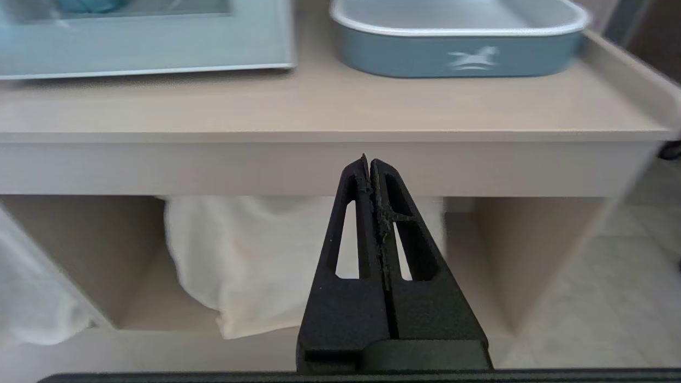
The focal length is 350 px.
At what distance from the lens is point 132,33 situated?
41.9 centimetres

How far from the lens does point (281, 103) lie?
42.0 cm

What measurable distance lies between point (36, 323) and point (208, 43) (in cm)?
70.9

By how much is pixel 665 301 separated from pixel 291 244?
1294mm

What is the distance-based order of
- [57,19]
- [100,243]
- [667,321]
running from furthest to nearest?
1. [667,321]
2. [100,243]
3. [57,19]

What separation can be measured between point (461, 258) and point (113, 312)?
29.71 inches

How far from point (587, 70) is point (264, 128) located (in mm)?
435

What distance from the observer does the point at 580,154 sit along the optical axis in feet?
1.30

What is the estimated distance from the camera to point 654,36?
1840 millimetres

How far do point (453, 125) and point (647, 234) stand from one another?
1.43m

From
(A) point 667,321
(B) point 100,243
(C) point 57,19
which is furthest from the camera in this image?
(A) point 667,321

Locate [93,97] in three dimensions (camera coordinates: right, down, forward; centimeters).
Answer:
(-30.4, -11.6, 43.5)

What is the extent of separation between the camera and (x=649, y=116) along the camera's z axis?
0.39 meters

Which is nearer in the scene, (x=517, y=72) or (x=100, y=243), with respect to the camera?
(x=517, y=72)

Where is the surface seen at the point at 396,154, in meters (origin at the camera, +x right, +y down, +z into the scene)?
(0.062, -0.042, 0.399)

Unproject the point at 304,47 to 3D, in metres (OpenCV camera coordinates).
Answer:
(-0.055, -0.218, 0.538)

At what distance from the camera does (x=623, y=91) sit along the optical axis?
1.396ft

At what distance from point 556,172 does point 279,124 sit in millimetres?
327

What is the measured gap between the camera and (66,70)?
0.44m

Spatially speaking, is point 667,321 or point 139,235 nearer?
point 139,235

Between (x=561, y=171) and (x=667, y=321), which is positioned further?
(x=667, y=321)

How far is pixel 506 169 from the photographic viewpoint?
41.3 cm

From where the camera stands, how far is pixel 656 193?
147.5 cm
